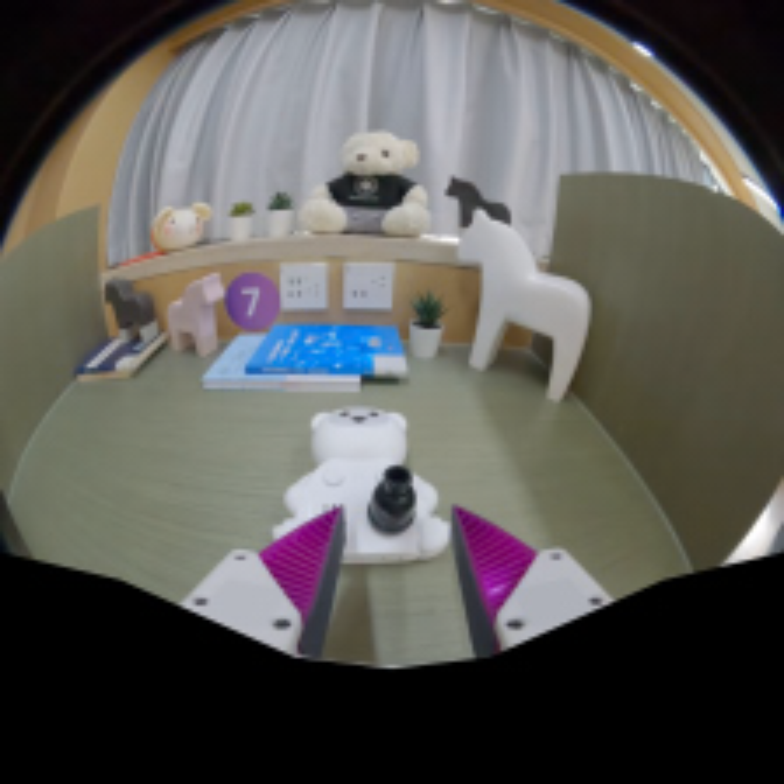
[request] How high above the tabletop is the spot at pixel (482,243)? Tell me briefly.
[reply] Its height is 21.0 centimeters.
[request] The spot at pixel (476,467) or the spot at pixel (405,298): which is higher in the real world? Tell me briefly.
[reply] The spot at pixel (405,298) is higher.
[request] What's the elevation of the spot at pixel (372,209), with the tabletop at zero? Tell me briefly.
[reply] Its height is 25.0 centimeters.
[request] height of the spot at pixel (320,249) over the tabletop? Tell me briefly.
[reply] It's 17.4 centimeters up.
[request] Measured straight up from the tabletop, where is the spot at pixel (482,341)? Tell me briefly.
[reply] It's 5.2 centimeters up.
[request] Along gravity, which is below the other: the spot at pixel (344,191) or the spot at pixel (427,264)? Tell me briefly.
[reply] It's the spot at pixel (427,264).
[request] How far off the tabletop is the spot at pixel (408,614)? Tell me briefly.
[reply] Its height is 0.0 centimeters.
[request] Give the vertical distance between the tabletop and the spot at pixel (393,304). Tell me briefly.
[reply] It's 7.6 centimeters up.
